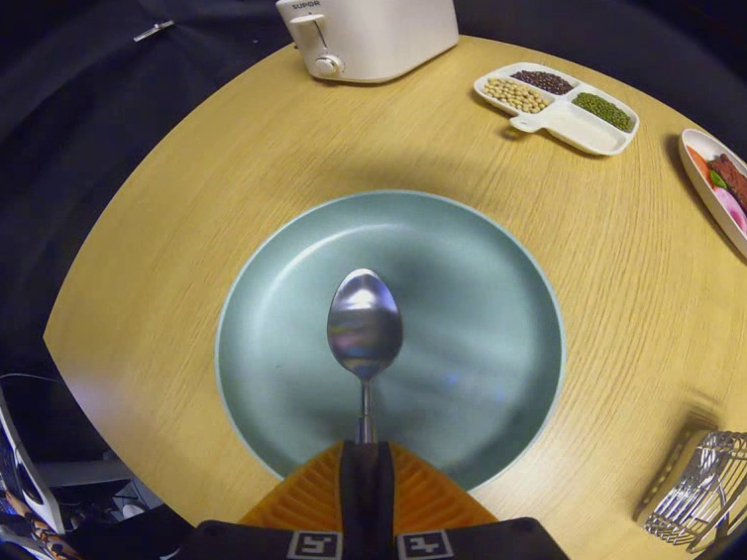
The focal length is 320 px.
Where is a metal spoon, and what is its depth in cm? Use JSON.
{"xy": [365, 319], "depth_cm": 16.0}
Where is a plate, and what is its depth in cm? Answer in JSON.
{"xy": [470, 382], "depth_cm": 17.5}
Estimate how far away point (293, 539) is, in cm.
6.3
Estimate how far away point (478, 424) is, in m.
0.17
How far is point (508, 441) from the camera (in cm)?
15.3
